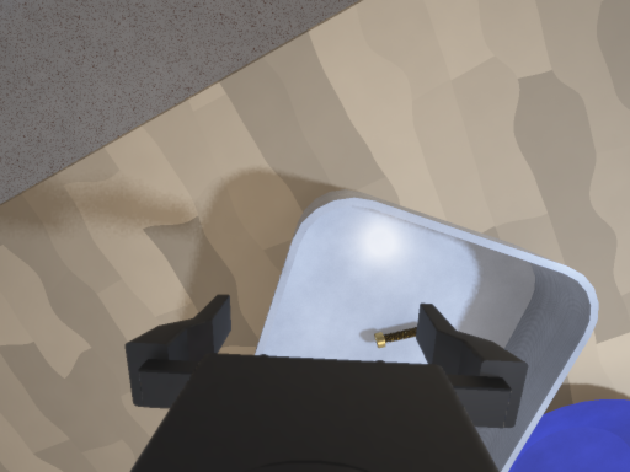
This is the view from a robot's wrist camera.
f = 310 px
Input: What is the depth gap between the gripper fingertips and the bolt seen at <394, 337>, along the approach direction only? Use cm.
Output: around 10.2 centimeters
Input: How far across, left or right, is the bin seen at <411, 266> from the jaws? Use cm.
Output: right: 7.0 centimeters
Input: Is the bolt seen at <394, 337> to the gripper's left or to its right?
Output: right
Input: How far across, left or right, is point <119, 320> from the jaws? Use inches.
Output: left: 6.9 inches
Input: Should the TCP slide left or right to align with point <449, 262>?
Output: right
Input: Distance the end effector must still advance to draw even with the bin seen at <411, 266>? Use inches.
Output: around 4.4 inches
